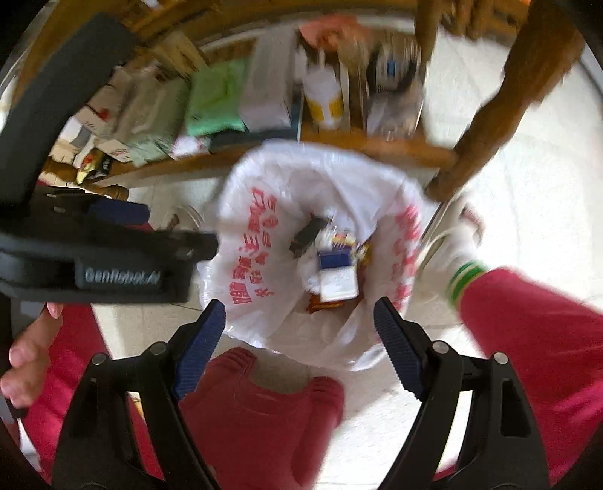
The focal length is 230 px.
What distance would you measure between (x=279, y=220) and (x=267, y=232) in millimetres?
33

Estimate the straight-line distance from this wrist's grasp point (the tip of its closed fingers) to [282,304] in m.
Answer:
0.205

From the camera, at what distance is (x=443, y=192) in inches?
14.67

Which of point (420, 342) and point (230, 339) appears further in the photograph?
point (230, 339)

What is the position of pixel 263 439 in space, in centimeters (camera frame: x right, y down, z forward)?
(-4.8, 24.9, 21.0)

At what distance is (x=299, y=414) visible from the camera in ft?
0.936

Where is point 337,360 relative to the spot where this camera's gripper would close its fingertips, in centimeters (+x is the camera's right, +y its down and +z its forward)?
(3.6, 8.7, 8.9)

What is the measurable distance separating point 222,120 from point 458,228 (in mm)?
420

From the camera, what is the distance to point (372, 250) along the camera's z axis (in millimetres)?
369

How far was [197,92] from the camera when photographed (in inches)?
12.06

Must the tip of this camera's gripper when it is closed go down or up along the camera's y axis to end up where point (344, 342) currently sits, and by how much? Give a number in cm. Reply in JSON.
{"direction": "down", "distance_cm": 7.9}

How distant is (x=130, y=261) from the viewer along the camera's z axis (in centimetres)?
6.6

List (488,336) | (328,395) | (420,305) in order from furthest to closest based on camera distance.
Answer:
(420,305) → (328,395) → (488,336)

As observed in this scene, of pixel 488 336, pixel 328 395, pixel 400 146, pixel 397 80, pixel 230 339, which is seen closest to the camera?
pixel 488 336

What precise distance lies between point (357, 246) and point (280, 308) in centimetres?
17.7

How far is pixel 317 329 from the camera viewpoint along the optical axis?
28.4 cm

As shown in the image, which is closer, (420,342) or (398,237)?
(420,342)

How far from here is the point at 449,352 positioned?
0.066 m

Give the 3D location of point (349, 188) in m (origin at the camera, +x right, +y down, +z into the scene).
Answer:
(0.058, -0.064, 0.270)

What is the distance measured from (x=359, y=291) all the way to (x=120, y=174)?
1.914 feet

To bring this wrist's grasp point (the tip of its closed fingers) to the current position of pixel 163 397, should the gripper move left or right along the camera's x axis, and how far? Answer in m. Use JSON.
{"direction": "left", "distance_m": 0.042}

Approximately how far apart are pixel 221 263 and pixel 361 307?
223 millimetres

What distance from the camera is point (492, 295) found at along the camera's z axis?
0.661ft

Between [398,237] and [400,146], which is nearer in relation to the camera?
[398,237]

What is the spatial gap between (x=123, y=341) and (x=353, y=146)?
2.797ft

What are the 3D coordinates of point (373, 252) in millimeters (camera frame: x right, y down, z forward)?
(116, 17, 365)

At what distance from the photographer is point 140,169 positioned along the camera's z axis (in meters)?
0.385
